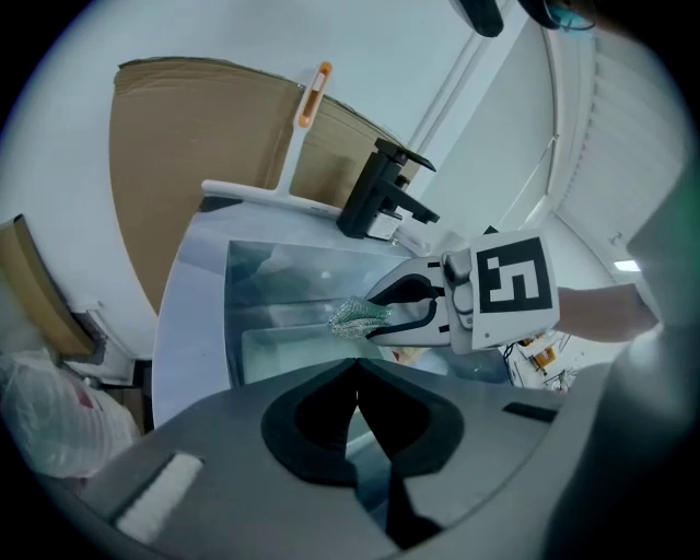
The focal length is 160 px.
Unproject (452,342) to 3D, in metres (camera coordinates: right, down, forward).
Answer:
(0.092, 0.059, 0.133)

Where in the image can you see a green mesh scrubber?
(352,316)

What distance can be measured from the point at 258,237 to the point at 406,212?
416mm

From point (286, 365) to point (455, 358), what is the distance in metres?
0.358

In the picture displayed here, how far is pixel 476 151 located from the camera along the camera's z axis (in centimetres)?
60.8

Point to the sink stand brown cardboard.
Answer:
[209,154]

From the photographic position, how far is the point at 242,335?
20.7 cm

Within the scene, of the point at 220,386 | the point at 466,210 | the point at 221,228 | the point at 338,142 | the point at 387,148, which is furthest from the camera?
the point at 466,210

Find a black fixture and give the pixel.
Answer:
(377, 191)

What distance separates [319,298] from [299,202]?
182 mm

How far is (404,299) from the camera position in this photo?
0.218 metres

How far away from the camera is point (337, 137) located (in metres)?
0.237

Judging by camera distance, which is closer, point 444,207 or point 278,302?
point 278,302

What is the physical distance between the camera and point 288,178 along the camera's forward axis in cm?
22.4

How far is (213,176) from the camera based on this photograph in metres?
0.194

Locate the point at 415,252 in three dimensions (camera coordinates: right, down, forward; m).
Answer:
(0.161, -0.070, 0.404)

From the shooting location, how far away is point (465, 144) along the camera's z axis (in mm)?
559

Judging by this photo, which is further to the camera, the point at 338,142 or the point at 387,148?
the point at 338,142

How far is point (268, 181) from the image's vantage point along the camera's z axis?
0.243 meters

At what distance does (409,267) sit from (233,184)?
0.912ft
